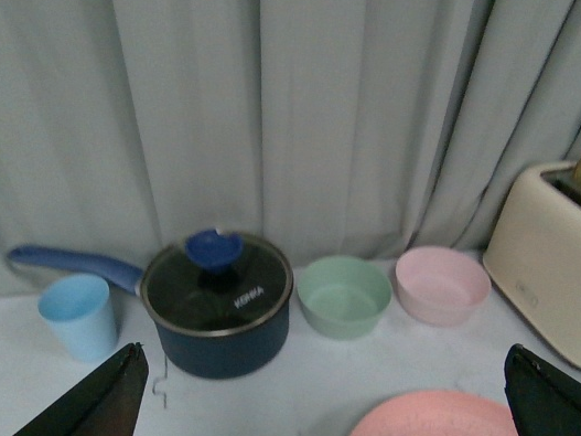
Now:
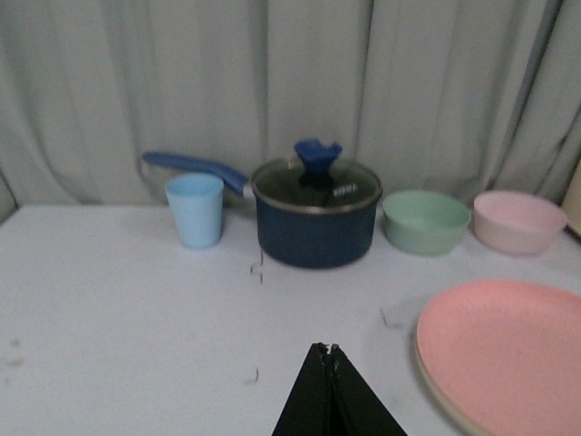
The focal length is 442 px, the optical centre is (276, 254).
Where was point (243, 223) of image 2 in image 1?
[144, 313]
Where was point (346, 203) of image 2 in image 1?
[251, 317]
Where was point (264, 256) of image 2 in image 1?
[168, 365]
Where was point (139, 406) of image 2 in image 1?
out of view
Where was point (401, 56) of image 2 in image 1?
[302, 127]
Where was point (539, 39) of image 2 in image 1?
[454, 97]
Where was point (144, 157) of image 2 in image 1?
[11, 255]
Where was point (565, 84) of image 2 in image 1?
[482, 142]
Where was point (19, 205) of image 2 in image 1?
out of view
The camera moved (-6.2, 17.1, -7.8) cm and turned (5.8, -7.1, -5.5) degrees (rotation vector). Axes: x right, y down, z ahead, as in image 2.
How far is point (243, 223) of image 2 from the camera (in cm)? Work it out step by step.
Match in image 1: (144, 313)
Lens distortion: small
Corrected for the turn = (144, 313) rotated by (-5.8, 7.1, 5.5) degrees = (193, 347)
Disparity in y = 347 - 223 = 124 px
Pixels from centre = 347 - 254 = 93 px
Depth = (focal length * move down - pixels from centre * move ahead) / disparity = (442 * 17.1 - 93 * (-7.8)) / 124 = (7558.2 - (-725.4)) / 124 = 8283.6 / 124 = 66.8 cm
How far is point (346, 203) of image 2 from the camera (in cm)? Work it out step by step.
Match in image 1: (251, 317)
Lens distortion: small
Corrected for the turn = (251, 317) rotated by (-5.8, 7.1, 5.5) degrees = (298, 363)
Disparity in y = 363 - 203 = 160 px
Pixels from centre = 363 - 254 = 109 px
Depth = (focal length * move down - pixels from centre * move ahead) / disparity = (442 * 17.1 - 109 * (-7.8)) / 160 = (7558.2 - (-850.2)) / 160 = 8408.4 / 160 = 52.6 cm
